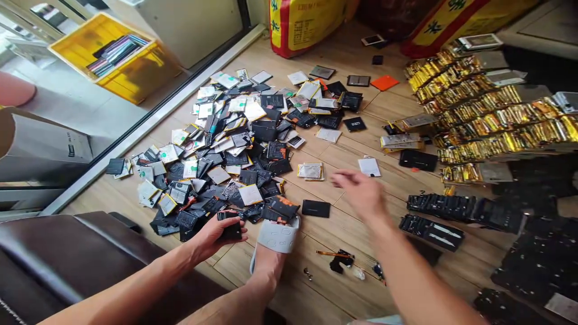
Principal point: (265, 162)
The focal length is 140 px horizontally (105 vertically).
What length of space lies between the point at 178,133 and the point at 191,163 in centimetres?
19.5

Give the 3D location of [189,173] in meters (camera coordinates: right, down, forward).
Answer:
(-0.290, 0.056, 0.534)

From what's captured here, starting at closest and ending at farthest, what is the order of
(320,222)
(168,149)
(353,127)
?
1. (320,222)
2. (353,127)
3. (168,149)

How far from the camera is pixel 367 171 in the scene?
484mm

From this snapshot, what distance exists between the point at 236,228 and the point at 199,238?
0.352ft

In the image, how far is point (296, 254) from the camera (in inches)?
17.67

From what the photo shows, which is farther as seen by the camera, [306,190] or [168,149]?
[168,149]

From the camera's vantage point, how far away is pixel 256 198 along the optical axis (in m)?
0.467

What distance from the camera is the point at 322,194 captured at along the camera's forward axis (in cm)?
48.5

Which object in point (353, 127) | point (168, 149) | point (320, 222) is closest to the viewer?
point (320, 222)

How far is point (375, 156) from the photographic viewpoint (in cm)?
49.7

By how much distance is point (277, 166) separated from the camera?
1.623 ft

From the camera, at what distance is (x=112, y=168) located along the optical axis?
59.8 centimetres

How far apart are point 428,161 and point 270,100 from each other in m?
0.615

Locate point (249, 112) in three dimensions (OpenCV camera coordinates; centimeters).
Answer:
(-5.8, -23.6, 49.9)

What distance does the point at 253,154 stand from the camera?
0.498 m

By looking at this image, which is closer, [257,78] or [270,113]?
[270,113]

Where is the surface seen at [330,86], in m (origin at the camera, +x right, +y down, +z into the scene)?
(0.267, -0.412, 0.575)

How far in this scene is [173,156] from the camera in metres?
0.566

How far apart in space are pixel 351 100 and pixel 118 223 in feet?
3.401

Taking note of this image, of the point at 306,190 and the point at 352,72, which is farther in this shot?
the point at 352,72

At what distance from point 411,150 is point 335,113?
1.038 feet

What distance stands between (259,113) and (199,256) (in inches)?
20.80
